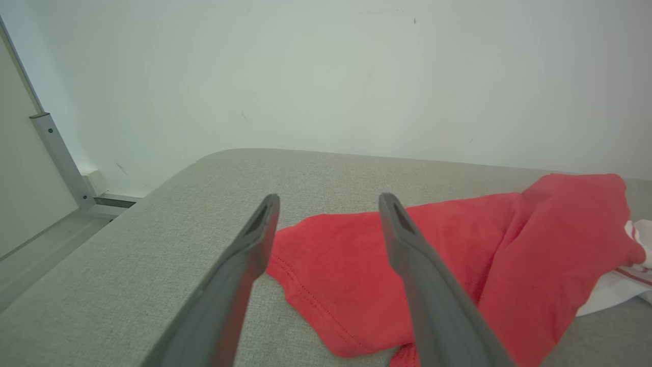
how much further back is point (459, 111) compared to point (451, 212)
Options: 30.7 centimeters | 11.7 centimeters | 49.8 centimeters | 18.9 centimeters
30.7 centimeters
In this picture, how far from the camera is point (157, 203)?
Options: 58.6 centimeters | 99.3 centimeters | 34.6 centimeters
34.6 centimeters
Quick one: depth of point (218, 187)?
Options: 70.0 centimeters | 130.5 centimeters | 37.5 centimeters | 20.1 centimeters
37.5 centimeters
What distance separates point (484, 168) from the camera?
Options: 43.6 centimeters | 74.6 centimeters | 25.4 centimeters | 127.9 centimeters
43.6 centimeters
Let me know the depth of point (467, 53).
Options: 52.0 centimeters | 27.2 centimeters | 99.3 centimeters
52.0 centimeters
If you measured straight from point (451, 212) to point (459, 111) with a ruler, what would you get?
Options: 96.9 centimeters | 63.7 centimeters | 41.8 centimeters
41.8 centimeters
